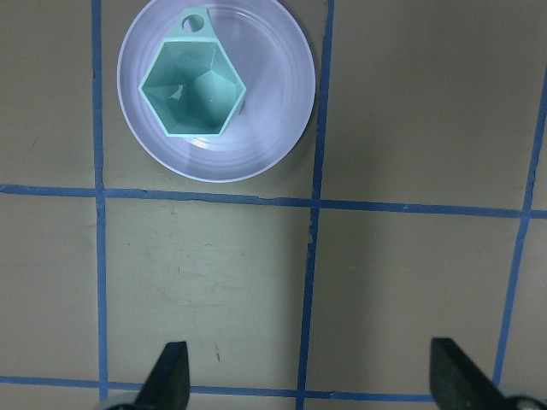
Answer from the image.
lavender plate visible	Yes.
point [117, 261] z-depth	46 cm.
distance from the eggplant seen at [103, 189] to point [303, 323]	Not in this picture.
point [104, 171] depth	44 cm.
